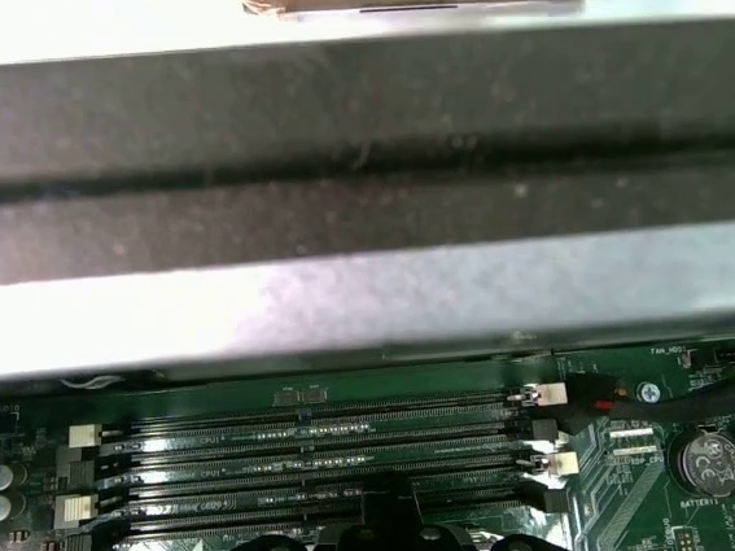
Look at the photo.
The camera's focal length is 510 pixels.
depth to the spot at 91,121 - 0.03 metres
dist the spot at 718,492 to the spot at 174,438 - 0.18 metres
estimated 3D distance, the spot at 600,38 to the spot at 498,389 - 0.15 metres
lens-to-spot at 600,38 distance - 0.03 metres
distance from camera to the spot at 174,438 - 0.17 metres
the spot at 498,389 camera distance - 0.17 metres
